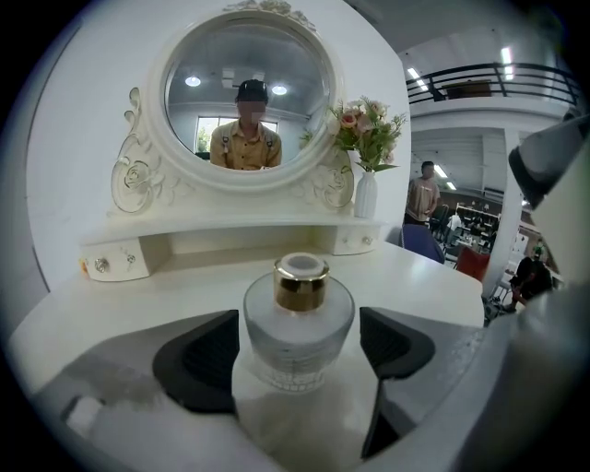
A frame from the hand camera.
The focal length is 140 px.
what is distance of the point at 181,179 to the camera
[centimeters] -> Roughly 23.8 centimetres.
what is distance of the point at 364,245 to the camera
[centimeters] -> Roughly 33.5 centimetres.
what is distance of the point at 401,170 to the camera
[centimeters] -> Roughly 59.9 centimetres.
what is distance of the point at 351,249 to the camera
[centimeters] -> Roughly 32.5 centimetres.
